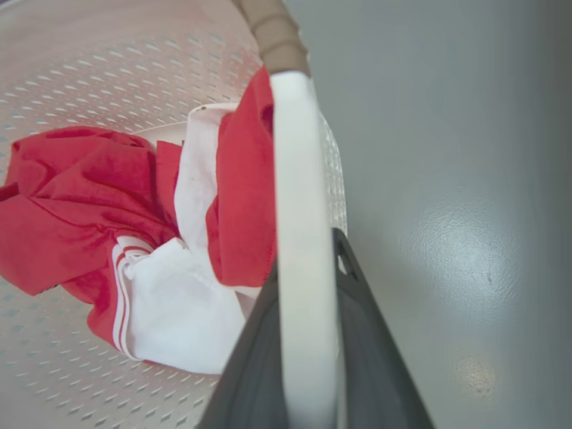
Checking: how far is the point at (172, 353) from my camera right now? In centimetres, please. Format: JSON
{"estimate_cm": 19.0}

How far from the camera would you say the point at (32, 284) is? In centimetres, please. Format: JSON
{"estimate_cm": 18.8}

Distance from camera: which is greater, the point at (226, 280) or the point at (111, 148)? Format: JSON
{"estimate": "point at (111, 148)"}

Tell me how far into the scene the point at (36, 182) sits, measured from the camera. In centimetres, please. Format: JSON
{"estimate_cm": 19.4}

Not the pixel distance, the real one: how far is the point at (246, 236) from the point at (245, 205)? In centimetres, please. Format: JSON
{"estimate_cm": 1.6}

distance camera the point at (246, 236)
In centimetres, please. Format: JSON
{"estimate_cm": 14.8}

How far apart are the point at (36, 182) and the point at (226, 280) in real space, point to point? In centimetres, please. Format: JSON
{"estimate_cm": 14.7}

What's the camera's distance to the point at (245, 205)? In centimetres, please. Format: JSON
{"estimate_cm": 14.3}

